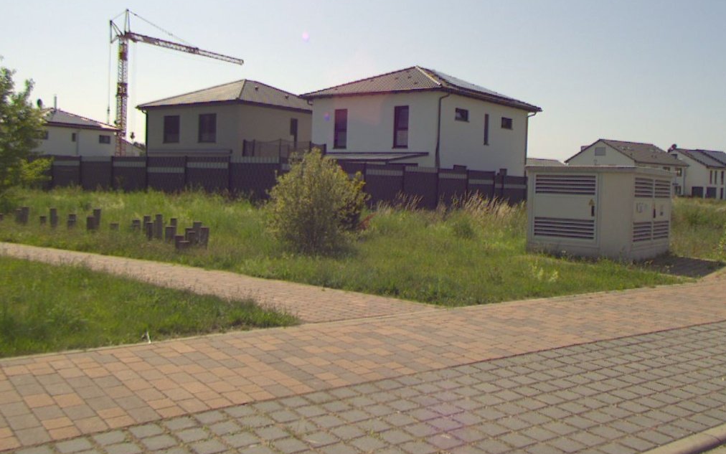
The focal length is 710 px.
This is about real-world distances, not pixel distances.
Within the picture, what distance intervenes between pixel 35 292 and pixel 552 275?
6811 millimetres

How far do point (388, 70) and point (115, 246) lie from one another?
31.8m

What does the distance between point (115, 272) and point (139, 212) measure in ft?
35.9

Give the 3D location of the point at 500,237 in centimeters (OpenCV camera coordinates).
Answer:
(300, 22, 1568)

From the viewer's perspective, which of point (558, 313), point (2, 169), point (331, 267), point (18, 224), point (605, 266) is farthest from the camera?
point (2, 169)

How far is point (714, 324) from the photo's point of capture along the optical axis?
7.78 m

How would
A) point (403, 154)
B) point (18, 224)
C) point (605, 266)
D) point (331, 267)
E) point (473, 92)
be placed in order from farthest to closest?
point (473, 92)
point (403, 154)
point (18, 224)
point (605, 266)
point (331, 267)

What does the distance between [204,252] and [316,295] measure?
3711mm

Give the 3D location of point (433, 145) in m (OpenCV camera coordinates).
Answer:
(3.66, -4.06, 36.93)

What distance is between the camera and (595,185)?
43.6 ft

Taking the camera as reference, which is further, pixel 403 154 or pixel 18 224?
pixel 403 154

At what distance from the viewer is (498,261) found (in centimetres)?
1175

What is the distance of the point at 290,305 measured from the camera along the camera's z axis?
7683 mm

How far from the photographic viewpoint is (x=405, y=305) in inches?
320

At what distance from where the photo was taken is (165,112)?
49.7 m

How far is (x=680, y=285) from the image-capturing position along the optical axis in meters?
10.3

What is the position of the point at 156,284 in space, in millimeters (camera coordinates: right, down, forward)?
(-2399, 636, 8221)

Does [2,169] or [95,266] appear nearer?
[95,266]

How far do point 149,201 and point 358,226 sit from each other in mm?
8647

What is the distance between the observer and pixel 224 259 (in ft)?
36.4

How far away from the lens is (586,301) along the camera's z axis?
28.9ft

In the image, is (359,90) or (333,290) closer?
(333,290)

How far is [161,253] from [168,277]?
2.70 meters
